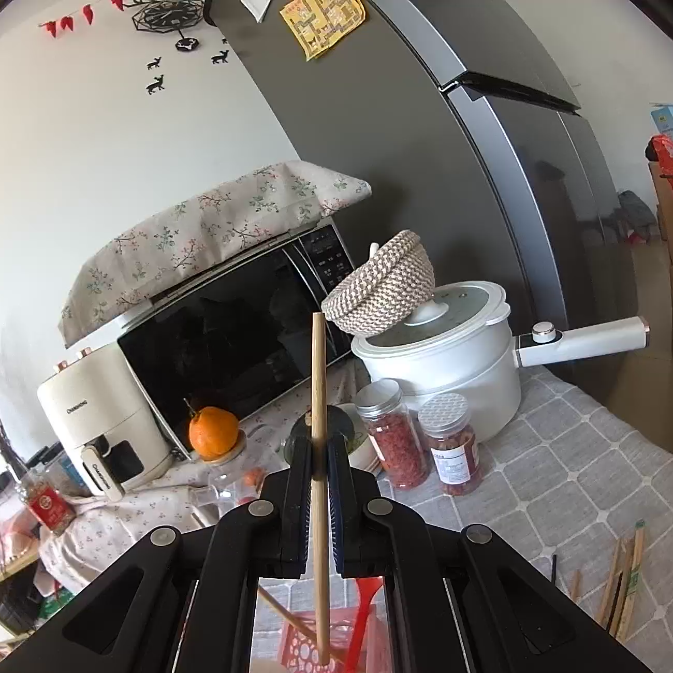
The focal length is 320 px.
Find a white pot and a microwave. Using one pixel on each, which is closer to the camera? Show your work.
White pot: at (464, 349), depth: about 33.7 cm
Microwave: at (225, 339), depth: about 52.5 cm
Depths: 33.7 < 52.5
Answer: white pot
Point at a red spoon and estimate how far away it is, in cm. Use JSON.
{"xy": [369, 585], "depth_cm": 17.9}
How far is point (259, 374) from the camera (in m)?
0.559
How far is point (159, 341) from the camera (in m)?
0.476
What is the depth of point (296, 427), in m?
0.475
